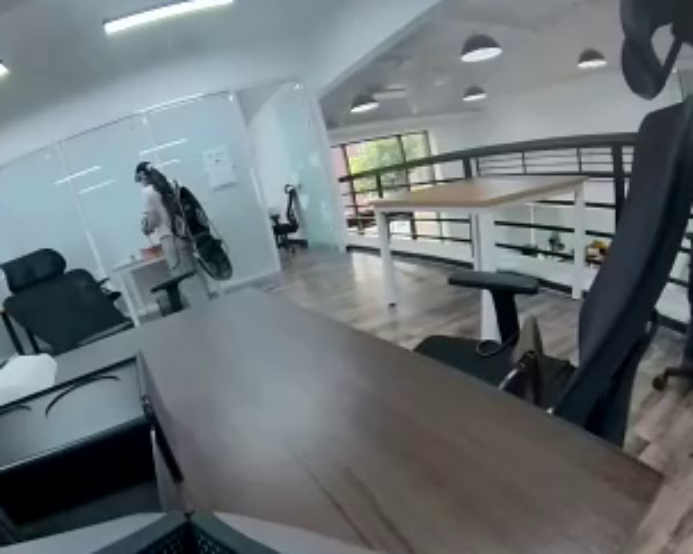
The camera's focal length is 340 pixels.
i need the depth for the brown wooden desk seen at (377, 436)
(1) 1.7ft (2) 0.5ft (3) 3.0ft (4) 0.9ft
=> 4
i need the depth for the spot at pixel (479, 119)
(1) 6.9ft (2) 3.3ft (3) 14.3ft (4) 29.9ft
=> 3
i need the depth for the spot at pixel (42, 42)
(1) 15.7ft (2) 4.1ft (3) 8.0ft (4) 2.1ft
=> 3
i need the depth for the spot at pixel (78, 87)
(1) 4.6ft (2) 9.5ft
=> 2
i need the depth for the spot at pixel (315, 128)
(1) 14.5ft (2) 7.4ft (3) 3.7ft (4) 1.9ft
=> 1
